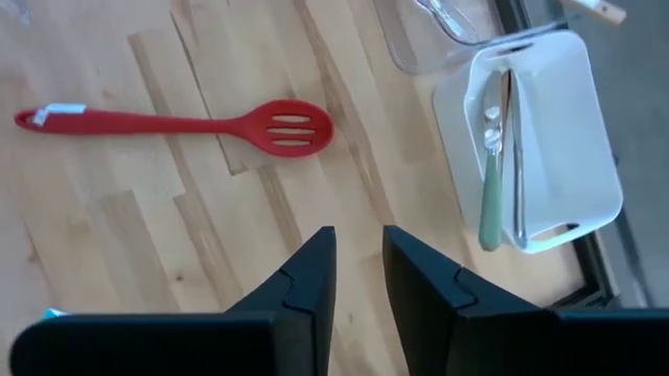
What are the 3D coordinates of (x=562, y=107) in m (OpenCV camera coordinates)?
(0.251, -0.085, 0.367)

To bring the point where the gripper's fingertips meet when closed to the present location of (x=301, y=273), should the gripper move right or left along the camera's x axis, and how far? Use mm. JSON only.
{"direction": "left", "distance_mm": 17}

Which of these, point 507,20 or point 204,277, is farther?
point 507,20

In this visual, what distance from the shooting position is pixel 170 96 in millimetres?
319

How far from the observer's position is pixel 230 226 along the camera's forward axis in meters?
0.33

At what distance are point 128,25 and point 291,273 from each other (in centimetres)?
34.1

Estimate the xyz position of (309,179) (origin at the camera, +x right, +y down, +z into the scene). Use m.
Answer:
(-0.024, -0.006, 0.349)

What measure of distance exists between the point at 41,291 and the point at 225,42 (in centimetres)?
27.8

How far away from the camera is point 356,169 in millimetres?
361

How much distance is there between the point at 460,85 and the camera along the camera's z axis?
0.33 meters

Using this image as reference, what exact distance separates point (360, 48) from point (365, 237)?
20.3cm

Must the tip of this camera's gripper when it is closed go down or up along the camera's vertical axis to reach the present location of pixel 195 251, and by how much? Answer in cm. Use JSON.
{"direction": "down", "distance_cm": 4.4}

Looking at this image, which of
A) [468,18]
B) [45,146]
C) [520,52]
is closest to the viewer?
[45,146]

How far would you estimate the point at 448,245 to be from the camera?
38.5 cm

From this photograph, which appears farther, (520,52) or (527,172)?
(527,172)

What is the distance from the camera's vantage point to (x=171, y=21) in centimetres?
32.0

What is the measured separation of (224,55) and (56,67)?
0.14m

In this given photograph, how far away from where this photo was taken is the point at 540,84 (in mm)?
386

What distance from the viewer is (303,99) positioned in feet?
1.15

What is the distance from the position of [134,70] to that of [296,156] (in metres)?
0.17

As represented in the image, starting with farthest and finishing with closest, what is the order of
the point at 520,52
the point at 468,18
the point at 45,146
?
1. the point at 468,18
2. the point at 520,52
3. the point at 45,146

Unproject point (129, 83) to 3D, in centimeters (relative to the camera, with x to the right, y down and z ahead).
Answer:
(-18.8, -9.4, 31.0)

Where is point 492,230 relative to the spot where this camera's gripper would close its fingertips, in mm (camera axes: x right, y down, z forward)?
(133, 22, 195)

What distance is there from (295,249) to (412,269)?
27.3 centimetres

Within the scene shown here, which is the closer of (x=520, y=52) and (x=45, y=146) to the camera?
(x=45, y=146)

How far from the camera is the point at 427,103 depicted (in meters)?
0.38

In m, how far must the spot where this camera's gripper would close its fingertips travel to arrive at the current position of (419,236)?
0.28
